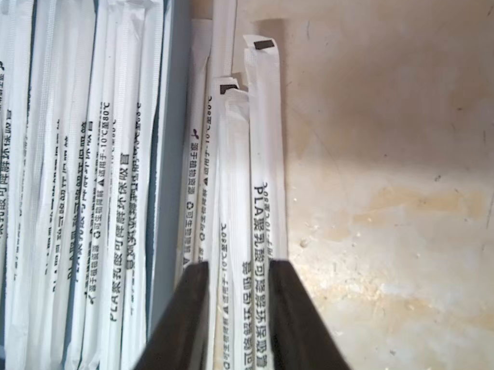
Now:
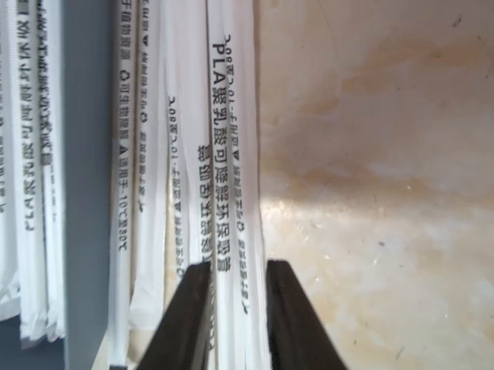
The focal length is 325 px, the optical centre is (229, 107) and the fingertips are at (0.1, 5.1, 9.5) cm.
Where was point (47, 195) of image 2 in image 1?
[127, 293]
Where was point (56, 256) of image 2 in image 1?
[129, 343]
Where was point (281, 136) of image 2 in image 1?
[306, 256]
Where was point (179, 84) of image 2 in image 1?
[229, 214]
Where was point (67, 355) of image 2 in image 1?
out of view
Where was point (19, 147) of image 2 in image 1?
[111, 255]
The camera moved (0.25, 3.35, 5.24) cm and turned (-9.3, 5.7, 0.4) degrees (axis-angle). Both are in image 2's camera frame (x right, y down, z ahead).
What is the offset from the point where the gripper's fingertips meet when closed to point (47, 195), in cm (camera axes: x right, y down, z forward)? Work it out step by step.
Match in image 1: (127, 293)
Lens distortion: small
With the camera's turn undone = (127, 293) rotated by (9.3, -5.7, -0.4) degrees = (101, 234)
Shift in x = 101 - 47 = 54 px
Pixels from centre = 101 - 229 = -128 px
Depth = (focal length · move right - pixels from centre · move ahead) / shift = (325 · 0.25 - (-128) · 5.24) / 54 = (81.25 - (-670.72)) / 54 = 751.97 / 54 = 13.9 cm
Right of the camera ≈ -7.8 cm
Down from the camera ≈ 3.5 cm
From the fingertips = (right, down, depth) - fingertips = (-7.8, 3.5, 13.9) - (0.1, 5.1, 9.5) = (-7.9, -1.6, 4.4) cm
If I closed now, would that point be between the fingertips? no
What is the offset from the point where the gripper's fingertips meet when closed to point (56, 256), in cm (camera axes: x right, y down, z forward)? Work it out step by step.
Match in image 1: (129, 343)
Lens distortion: small
With the camera's turn undone = (129, 343) rotated by (9.3, -5.7, -0.4) degrees = (105, 277)
Shift in x = 105 - 56 = 49 px
Pixels from centre = 105 - 229 = -124 px
Depth = (focal length · move right - pixels from centre · move ahead) / shift = (325 · 0.25 - (-124) · 5.24) / 49 = (81.25 - (-649.76)) / 49 = 731.01 / 49 = 14.9 cm
Right of the camera ≈ -8.0 cm
Down from the camera ≈ 6.4 cm
From the fingertips = (right, down, depth) - fingertips = (-8.0, 6.4, 14.9) - (0.1, 5.1, 9.5) = (-8.1, 1.3, 5.4) cm
If I closed now, would that point be between the fingertips? no
